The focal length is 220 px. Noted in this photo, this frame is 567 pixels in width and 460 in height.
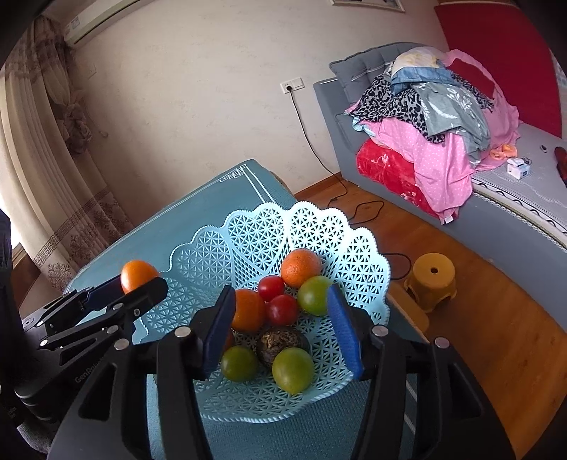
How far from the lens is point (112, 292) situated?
13.7cm

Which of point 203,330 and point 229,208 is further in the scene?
point 229,208

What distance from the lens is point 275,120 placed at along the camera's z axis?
1445mm

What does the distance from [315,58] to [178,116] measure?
112.3 centimetres

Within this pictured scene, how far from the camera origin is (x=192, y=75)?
1.101 m

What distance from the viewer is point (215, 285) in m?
0.229

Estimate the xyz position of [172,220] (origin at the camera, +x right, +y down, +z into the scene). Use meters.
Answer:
(-0.266, -0.030, 0.483)

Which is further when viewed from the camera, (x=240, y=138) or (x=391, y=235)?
(x=240, y=138)

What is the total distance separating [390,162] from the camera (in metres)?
1.143

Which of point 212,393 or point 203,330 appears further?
point 212,393

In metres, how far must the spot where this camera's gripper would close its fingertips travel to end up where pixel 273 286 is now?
0.064

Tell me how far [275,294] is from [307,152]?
162.6cm

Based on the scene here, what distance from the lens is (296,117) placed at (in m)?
1.481

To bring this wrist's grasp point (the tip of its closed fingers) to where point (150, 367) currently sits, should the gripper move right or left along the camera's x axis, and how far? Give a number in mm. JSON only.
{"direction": "left", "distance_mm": 52}

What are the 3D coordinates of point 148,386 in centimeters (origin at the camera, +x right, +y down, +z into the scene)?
(-15.0, 17.4, 16.5)

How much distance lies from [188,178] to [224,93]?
0.661 m

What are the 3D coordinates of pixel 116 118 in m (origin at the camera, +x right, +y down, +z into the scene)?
(-1.143, -0.798, 1.021)

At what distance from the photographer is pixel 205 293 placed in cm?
21.8

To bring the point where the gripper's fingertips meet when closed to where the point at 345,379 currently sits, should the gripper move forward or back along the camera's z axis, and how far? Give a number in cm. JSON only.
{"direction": "back", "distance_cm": 4.3}

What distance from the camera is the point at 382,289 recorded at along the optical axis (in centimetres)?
13.2

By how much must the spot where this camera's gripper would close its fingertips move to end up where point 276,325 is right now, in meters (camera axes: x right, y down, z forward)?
(-0.005, 0.037, 0.035)

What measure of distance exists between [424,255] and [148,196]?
173.3 centimetres

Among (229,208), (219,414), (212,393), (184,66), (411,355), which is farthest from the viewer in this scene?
(184,66)

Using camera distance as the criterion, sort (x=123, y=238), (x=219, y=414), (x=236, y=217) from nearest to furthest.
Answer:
1. (x=219, y=414)
2. (x=236, y=217)
3. (x=123, y=238)

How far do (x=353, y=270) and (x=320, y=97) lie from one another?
5.389ft

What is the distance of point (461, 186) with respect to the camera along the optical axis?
2.342 feet

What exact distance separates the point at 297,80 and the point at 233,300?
5.628 ft
